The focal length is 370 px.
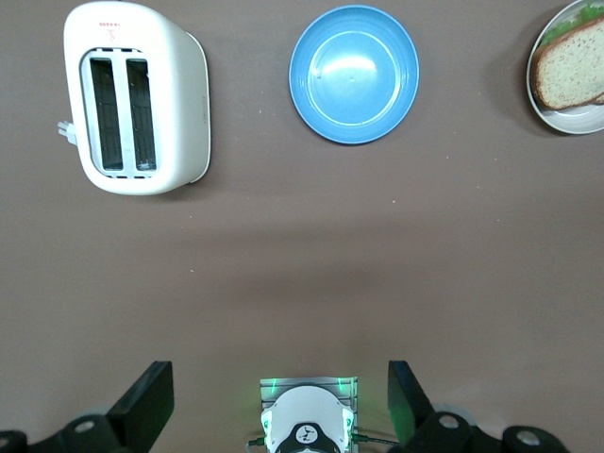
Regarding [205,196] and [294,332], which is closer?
[205,196]

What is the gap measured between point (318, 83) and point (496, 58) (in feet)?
0.938

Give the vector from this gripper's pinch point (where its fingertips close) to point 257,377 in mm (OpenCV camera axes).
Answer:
(-86, 229, 563)

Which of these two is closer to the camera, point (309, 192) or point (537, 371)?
point (309, 192)

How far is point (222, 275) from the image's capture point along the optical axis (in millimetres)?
667

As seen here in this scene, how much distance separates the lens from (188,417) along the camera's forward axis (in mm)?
752

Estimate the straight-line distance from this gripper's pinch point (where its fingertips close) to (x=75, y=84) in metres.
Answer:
0.435

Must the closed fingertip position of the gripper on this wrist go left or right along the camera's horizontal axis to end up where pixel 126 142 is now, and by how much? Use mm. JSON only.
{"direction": "left", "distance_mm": 208}

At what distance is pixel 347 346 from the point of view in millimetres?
711

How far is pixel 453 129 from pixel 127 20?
0.491 metres

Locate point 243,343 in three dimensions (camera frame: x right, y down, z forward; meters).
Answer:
(-0.120, 0.217, 0.706)

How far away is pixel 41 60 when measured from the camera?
0.565 m

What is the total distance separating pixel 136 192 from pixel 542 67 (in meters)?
0.615

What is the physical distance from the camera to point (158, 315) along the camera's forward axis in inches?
27.05

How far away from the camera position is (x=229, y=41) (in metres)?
0.562

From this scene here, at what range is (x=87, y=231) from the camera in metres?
0.640

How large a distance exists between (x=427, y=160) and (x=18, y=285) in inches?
30.26

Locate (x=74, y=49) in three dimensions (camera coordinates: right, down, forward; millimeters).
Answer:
(-265, -208, 415)

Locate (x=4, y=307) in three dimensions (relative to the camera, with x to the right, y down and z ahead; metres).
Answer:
(-0.563, 0.143, 0.679)

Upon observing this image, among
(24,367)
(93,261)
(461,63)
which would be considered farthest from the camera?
(24,367)

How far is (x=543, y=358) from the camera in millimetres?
726

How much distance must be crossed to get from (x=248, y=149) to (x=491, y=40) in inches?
16.55

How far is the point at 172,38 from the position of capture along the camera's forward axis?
1.394ft

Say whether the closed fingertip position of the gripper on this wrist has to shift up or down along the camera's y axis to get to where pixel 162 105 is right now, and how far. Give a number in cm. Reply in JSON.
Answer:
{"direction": "up", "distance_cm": 21.1}

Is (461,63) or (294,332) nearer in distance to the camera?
(461,63)

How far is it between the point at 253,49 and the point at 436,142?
33.1 centimetres

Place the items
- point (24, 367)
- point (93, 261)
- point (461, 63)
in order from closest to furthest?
1. point (461, 63)
2. point (93, 261)
3. point (24, 367)
